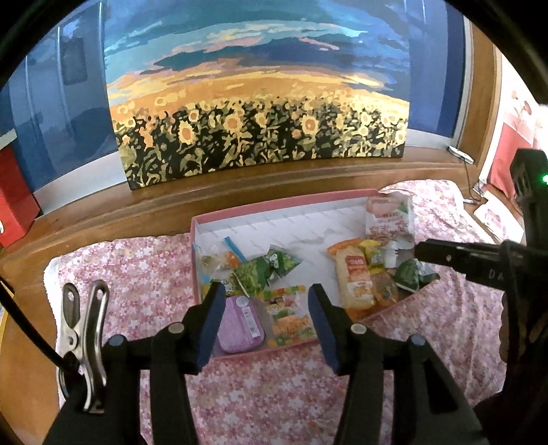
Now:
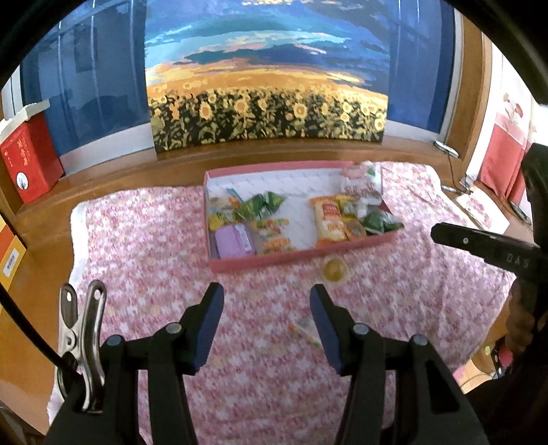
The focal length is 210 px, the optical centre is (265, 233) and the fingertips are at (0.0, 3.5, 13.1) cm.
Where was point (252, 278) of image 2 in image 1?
[262, 367]
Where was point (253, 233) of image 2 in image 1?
[260, 310]
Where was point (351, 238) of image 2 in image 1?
[381, 301]
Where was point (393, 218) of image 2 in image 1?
[428, 268]
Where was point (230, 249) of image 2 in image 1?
[233, 335]
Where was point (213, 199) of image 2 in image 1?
[205, 260]
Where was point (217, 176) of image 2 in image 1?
[208, 221]
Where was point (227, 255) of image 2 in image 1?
[230, 344]
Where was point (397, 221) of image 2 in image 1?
[433, 272]
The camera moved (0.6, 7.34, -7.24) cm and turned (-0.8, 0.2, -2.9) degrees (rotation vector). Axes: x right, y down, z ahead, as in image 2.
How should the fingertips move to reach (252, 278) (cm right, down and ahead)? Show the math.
In image 1: (262, 367)
Lens distortion: too large to triangulate
Depth by eye ~ 24.5 cm
Right of the camera = (x - centre x) * depth / focal length = (252 - 265) * 24.5 / 210 = -1.5 cm
Down from the camera = (y - centre y) * depth / focal length = (278 - 233) * 24.5 / 210 = 5.2 cm
Offset = (right, down, depth) - fingertips = (-1.5, 5.2, 24.5) - (0.0, 3.5, 13.1) = (-1.5, 1.7, 11.4) cm
Is that point where the fingertips would close? no
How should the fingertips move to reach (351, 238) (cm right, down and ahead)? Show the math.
In image 1: (381, 301)
Lens distortion: too large to triangulate
Depth by eye ~ 26.9 cm
Right of the camera ~ 11.7 cm
Down from the camera ~ 0.6 cm
Offset = (right, down, depth) - fingertips = (11.7, 0.6, 26.9) - (0.0, 3.5, 13.1) = (11.7, -2.9, 13.8) cm
Is that point where the fingertips would close? no
